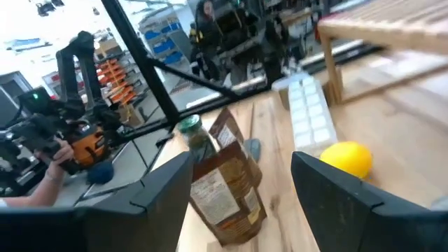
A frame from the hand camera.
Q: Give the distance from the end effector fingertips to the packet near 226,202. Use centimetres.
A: 16 centimetres
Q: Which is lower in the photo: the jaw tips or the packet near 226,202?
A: the packet near 226,202
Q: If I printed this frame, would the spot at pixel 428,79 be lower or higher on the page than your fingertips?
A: higher
